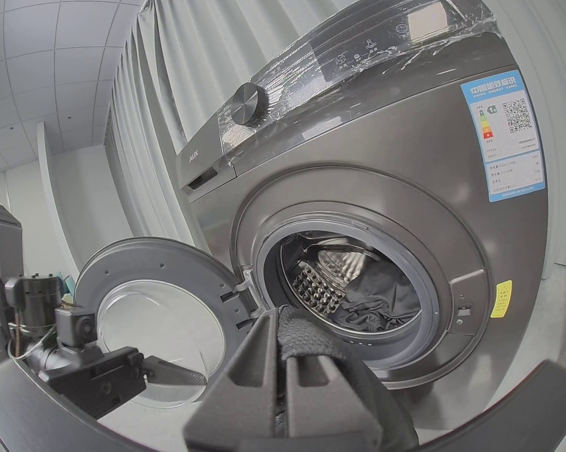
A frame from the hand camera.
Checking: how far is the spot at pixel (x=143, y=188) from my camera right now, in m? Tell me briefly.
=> About 1.659 m from the camera.
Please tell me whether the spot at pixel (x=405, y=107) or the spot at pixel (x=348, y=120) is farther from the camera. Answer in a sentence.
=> The spot at pixel (x=348, y=120), it's more distant.
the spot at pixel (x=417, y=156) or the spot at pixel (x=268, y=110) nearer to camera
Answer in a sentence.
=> The spot at pixel (x=417, y=156) is in front.
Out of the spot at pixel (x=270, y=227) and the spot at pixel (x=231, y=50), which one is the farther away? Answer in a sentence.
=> The spot at pixel (x=231, y=50) is more distant.
